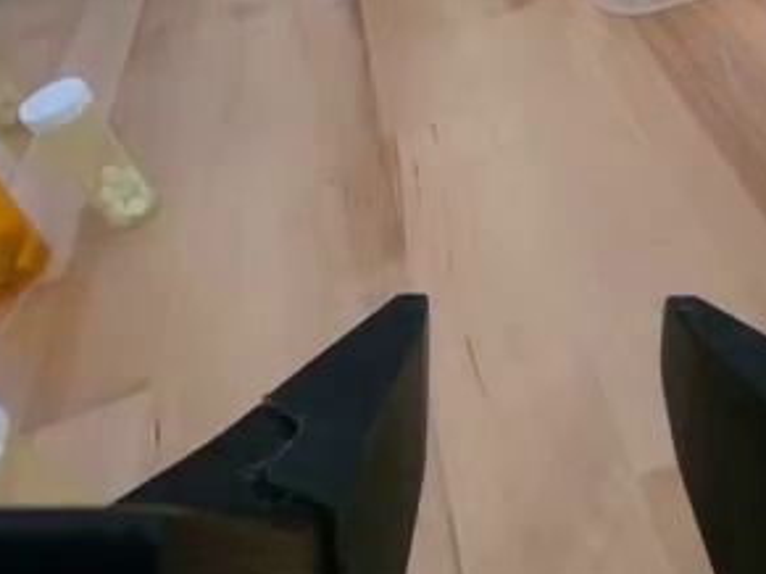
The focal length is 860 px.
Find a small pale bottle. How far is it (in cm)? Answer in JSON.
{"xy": [80, 148], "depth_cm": 33.2}
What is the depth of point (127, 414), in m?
0.272
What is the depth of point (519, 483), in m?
0.214
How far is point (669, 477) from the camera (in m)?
0.204
